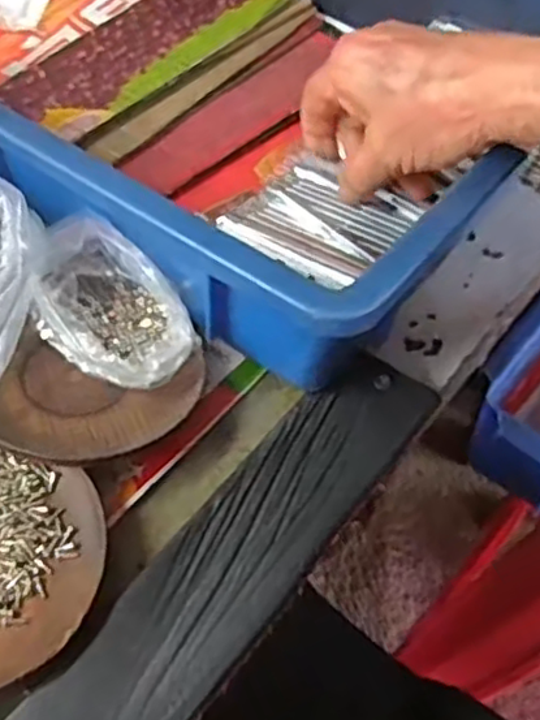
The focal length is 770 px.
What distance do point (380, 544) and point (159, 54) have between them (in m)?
0.716

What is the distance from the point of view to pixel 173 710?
273 millimetres

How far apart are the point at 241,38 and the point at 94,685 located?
39.3 centimetres

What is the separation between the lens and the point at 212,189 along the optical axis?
43.2 cm

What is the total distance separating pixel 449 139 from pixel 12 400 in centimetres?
21.7

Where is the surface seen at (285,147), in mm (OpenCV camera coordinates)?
(7, -121, 457)

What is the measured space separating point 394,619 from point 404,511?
147mm

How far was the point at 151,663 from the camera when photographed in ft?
0.922

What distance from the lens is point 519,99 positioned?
0.319 meters

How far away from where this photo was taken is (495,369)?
0.465 meters

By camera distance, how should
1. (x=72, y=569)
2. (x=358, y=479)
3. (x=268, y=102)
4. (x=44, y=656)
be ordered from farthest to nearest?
(x=268, y=102), (x=358, y=479), (x=72, y=569), (x=44, y=656)

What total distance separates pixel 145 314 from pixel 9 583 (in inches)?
5.65

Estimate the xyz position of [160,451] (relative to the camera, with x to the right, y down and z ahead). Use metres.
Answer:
(-0.050, 0.042, 0.344)

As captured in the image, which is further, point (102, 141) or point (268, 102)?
point (268, 102)

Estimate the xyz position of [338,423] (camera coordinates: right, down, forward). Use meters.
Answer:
(0.029, 0.029, 0.348)

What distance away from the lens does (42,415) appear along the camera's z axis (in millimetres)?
330

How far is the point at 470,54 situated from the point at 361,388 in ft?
0.471

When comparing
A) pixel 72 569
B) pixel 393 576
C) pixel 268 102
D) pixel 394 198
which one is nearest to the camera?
pixel 72 569

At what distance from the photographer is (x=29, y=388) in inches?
13.49

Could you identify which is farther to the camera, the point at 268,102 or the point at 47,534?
the point at 268,102

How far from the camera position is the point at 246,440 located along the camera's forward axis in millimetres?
351

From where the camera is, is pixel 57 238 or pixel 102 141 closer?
pixel 57 238

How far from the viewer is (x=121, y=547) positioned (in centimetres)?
31.8
